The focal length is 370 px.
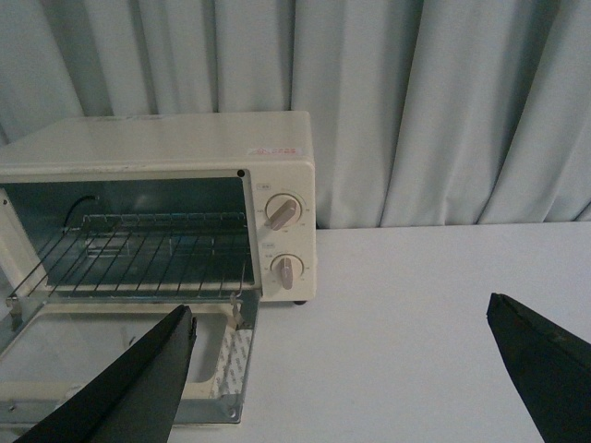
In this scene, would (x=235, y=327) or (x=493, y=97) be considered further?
(x=493, y=97)

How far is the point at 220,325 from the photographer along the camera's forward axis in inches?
17.50

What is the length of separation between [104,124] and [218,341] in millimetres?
322

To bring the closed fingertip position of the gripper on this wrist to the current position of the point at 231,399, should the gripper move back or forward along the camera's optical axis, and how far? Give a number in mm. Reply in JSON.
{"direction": "forward", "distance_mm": 230}

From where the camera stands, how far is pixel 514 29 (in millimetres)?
465

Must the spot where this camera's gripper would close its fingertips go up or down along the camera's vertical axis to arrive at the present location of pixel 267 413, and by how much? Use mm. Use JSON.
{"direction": "down", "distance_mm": 158}

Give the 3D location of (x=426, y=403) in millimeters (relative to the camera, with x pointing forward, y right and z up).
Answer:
(356, 127, -174)

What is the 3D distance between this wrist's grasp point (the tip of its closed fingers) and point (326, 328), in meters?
0.36

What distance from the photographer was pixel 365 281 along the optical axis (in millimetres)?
513

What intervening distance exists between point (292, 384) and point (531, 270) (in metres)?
0.39

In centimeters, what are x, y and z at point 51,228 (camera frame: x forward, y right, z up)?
(46.2, -31.0, -0.3)

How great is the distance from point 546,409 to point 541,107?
21.39 inches

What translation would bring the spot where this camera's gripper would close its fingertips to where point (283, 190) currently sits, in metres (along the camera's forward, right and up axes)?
(0.260, -0.020, 0.057)

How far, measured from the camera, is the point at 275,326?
44.4cm

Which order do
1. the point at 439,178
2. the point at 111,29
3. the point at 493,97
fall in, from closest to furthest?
the point at 111,29
the point at 493,97
the point at 439,178

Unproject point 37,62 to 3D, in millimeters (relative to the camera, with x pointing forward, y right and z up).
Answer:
(475, -337, 214)

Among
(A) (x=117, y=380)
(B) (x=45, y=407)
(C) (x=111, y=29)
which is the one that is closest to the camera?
(A) (x=117, y=380)

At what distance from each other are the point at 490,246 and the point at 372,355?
0.30 m

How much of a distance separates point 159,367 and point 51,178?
1.158 ft

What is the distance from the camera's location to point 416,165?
0.56 metres

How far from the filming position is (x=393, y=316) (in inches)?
18.01

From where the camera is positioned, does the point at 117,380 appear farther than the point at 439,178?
No

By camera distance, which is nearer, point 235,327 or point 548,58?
point 235,327

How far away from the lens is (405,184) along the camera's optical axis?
1.897 feet

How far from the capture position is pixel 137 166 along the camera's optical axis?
1.156 ft

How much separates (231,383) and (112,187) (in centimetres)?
33.2

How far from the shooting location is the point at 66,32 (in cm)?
47.3
